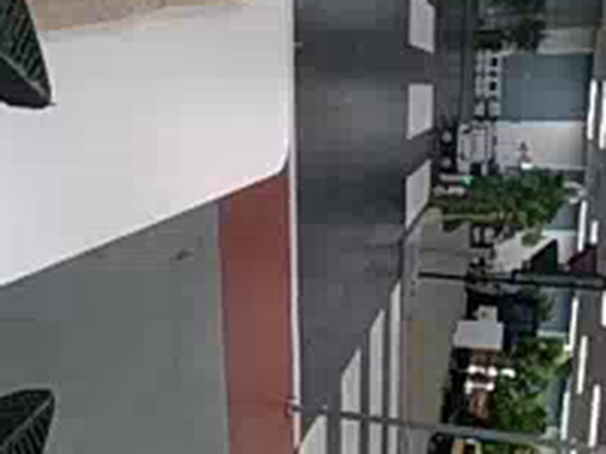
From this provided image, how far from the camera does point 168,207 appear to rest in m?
0.463

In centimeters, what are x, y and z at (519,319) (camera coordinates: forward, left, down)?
(1389.5, -457.9, 196.7)

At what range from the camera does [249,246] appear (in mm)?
2780

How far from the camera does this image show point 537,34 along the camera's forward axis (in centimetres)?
1444.7

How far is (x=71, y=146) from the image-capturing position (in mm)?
366

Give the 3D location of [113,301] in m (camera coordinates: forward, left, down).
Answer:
(1.796, 0.520, 0.205)

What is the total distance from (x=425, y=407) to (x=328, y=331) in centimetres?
536.9

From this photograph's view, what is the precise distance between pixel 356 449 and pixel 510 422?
659.3cm

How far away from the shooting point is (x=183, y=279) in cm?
218.3

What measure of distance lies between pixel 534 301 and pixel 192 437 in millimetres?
12631

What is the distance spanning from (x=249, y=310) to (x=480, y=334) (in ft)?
33.703

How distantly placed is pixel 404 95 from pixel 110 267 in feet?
17.029

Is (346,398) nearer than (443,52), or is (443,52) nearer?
(346,398)

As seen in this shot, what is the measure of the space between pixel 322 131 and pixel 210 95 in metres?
3.309

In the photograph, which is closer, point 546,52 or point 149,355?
point 149,355

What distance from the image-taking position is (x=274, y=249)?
307.0 centimetres

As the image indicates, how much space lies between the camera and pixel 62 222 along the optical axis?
0.358 meters

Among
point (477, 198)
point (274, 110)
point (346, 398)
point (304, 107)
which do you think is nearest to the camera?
point (274, 110)

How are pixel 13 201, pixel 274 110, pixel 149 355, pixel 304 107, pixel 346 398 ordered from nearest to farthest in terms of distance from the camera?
1. pixel 13 201
2. pixel 274 110
3. pixel 149 355
4. pixel 304 107
5. pixel 346 398

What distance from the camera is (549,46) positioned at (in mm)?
14503

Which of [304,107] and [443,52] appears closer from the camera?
[304,107]

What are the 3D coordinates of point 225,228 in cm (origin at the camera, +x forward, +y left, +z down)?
(253.4, 29.9, 0.8)

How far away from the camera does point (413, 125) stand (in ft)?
23.672
